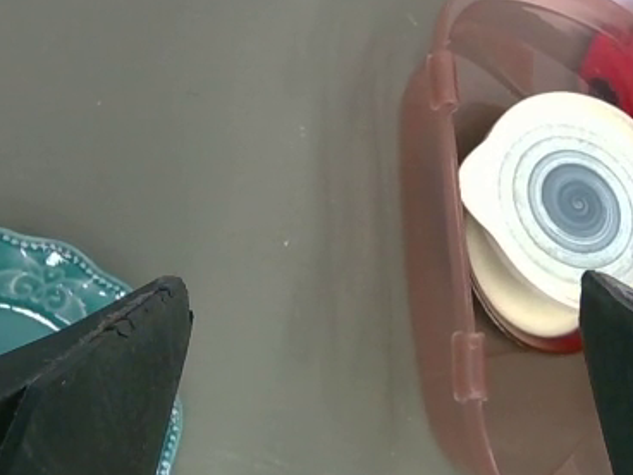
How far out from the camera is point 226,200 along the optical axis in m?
0.45

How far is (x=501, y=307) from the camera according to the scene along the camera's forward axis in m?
0.53

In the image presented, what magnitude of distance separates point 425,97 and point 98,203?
216 millimetres

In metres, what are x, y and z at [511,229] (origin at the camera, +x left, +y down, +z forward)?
(-0.148, -0.006, 0.499)

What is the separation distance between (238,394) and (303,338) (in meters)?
0.06

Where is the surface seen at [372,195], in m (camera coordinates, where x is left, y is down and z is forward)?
(-0.043, -0.032, 0.508)

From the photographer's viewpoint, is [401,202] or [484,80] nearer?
[401,202]

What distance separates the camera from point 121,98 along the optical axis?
431 millimetres

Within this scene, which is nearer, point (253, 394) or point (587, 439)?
point (253, 394)

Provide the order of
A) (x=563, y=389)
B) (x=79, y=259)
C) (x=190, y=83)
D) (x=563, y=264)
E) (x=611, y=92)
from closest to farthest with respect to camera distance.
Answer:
(x=79, y=259) → (x=190, y=83) → (x=563, y=264) → (x=563, y=389) → (x=611, y=92)

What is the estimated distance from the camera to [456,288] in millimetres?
409

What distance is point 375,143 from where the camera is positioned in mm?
521

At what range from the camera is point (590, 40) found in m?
0.58

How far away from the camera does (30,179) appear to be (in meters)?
0.39

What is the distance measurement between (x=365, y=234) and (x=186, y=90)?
162 millimetres

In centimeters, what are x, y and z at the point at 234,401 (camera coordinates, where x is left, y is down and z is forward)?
(4.9, 10.0, 42.2)

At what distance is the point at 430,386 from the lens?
47.6cm

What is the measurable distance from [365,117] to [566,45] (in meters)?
0.21

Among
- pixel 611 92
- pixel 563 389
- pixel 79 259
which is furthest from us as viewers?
pixel 611 92

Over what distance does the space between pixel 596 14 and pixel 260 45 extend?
11.42 inches

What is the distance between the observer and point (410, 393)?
0.48 metres

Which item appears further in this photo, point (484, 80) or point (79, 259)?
point (484, 80)

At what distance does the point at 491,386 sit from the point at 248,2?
345 millimetres
